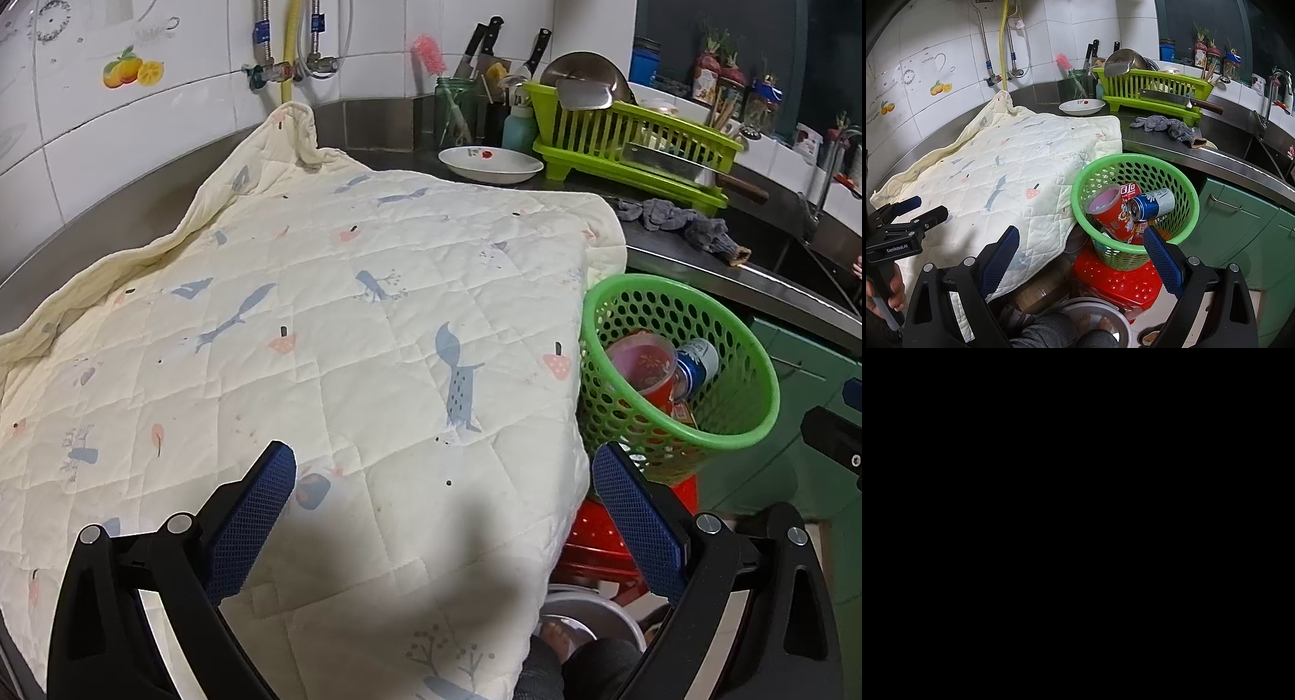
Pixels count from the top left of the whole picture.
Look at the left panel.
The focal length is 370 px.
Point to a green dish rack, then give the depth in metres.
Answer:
(626, 134), 0.493 metres

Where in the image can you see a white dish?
[490,164]

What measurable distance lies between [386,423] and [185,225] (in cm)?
36.3

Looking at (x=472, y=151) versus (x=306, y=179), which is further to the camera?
(x=472, y=151)

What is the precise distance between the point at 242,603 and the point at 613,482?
183 millimetres

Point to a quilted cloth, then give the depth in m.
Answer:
(297,325), 0.290 m

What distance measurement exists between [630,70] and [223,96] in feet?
2.923

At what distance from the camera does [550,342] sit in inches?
11.08

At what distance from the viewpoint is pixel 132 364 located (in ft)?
0.825

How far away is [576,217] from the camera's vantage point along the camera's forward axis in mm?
426

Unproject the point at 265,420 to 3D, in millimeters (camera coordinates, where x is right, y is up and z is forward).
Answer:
(-109, -46, 224)

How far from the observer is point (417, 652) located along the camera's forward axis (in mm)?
130

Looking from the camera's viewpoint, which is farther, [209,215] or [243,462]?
[209,215]

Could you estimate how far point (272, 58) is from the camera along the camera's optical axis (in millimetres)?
425

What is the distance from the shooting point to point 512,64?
0.697 metres

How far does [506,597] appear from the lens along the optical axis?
0.497ft

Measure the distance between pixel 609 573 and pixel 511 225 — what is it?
0.518 meters

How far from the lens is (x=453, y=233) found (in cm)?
40.5

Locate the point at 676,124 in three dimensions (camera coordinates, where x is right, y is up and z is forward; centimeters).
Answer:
(40.8, 37.7, 42.9)

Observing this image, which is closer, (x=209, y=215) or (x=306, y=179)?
(x=209, y=215)
